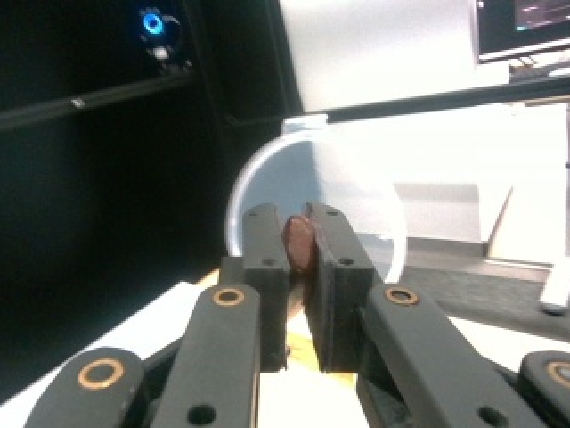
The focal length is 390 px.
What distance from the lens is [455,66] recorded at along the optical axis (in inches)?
60.54

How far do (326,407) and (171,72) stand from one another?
4.287ft

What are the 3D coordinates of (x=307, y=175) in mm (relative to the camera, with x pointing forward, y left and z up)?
(307, -17, 30)

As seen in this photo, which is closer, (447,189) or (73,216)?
(73,216)

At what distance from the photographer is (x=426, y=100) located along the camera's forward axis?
1.081 metres

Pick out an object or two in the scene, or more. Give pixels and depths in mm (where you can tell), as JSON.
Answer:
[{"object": "clear lid", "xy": [364, 202]}, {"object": "spoon", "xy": [298, 243], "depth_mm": 96}]

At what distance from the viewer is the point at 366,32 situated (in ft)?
5.174

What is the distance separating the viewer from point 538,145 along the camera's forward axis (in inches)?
70.62

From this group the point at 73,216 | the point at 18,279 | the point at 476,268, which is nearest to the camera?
the point at 18,279

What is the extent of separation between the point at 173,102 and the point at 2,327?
2.979ft

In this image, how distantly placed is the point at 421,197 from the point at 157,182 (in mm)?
1177

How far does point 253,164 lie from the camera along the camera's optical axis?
1.105 feet

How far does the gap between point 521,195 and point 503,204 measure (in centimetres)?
9.6

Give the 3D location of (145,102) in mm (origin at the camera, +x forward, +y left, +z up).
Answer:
(1308, 486, 387)

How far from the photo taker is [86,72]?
45.04 inches

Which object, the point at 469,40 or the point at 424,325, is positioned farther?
the point at 469,40

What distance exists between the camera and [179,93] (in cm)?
143.7

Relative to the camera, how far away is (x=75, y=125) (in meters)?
1.122
